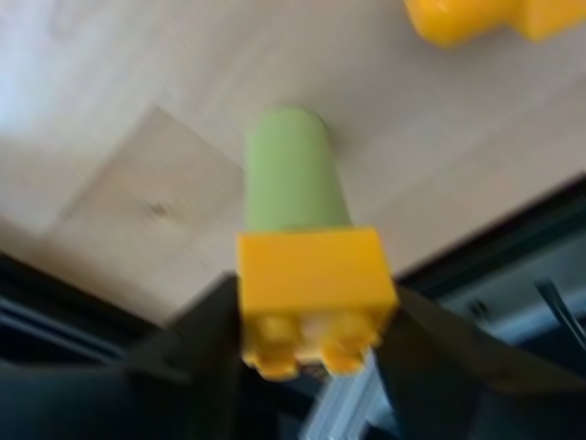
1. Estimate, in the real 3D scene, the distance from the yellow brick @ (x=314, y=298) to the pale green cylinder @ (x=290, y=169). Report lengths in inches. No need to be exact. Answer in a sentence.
The straight-line distance between the yellow brick @ (x=314, y=298) and the pale green cylinder @ (x=290, y=169) is 2 inches.
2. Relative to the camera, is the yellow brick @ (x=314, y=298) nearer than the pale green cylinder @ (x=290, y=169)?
yep
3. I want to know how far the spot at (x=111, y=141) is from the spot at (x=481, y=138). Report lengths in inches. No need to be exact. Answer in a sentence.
The vector from the spot at (x=111, y=141) to the spot at (x=481, y=138) has a length of 5 inches.
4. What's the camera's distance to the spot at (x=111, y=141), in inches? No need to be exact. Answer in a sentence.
Seen from the camera, the spot at (x=111, y=141) lies at a depth of 6 inches.
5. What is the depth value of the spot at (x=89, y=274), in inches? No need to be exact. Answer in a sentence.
From where the picture was taken, the spot at (x=89, y=274) is about 8 inches away.
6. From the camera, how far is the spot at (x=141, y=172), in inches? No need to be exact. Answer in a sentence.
The distance from the camera to the spot at (x=141, y=172) comes out to 6 inches.
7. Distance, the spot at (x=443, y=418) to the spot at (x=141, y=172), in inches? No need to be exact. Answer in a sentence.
Taking depth into account, the spot at (x=443, y=418) and the spot at (x=141, y=172) are 5 inches apart.
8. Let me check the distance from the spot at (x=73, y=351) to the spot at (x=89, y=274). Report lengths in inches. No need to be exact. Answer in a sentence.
Between the spot at (x=73, y=351) and the spot at (x=89, y=274), the distance is 2 inches.
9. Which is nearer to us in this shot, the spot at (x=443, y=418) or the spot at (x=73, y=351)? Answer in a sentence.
Of the spot at (x=443, y=418) and the spot at (x=73, y=351), the shallower in depth is the spot at (x=443, y=418).
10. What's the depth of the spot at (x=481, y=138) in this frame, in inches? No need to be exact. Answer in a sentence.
Looking through the camera, the spot at (x=481, y=138) is about 6 inches away.
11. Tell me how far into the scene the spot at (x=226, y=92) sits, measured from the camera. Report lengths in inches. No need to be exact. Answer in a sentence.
Measured from the camera, the spot at (x=226, y=92) is 5 inches away.
